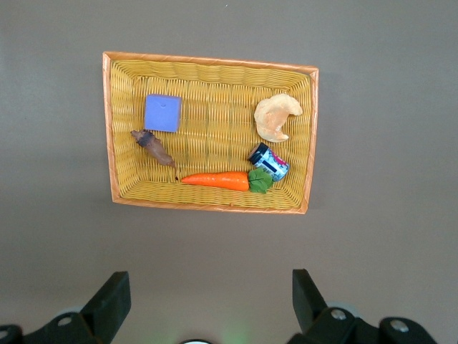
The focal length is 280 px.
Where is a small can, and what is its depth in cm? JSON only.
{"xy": [261, 157], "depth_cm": 55.4}
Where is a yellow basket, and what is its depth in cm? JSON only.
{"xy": [220, 91], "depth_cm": 56.6}
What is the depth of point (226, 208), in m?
0.56
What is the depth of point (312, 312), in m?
0.11
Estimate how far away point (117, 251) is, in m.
0.63
